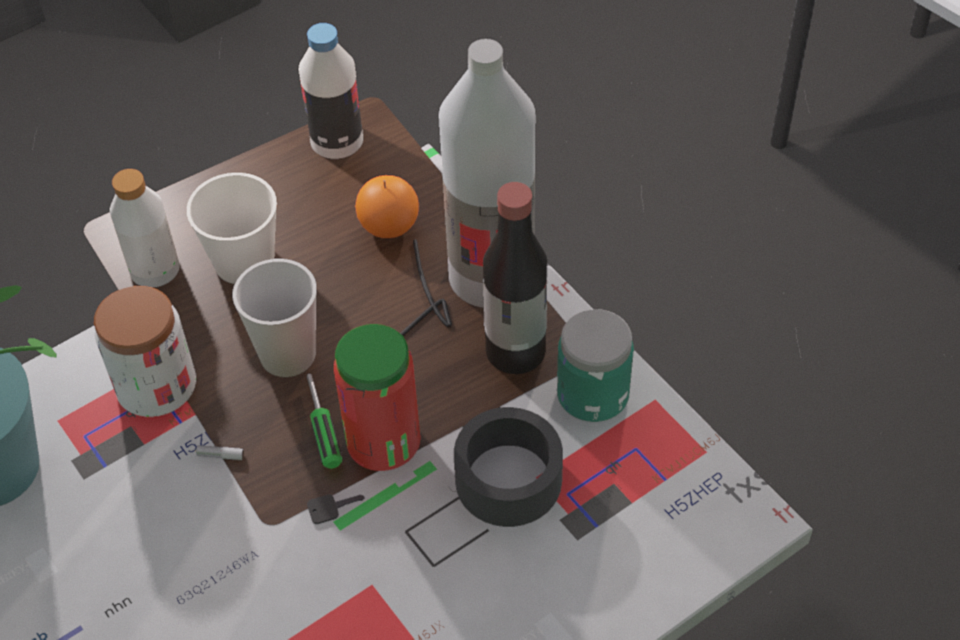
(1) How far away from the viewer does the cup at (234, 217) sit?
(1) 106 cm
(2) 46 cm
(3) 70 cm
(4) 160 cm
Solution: 4
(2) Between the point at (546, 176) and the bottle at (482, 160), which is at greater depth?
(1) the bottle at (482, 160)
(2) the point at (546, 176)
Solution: 2
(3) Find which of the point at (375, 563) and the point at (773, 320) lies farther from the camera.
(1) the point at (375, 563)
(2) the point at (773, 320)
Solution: 2
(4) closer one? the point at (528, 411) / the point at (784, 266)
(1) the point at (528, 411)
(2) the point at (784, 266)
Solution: 1
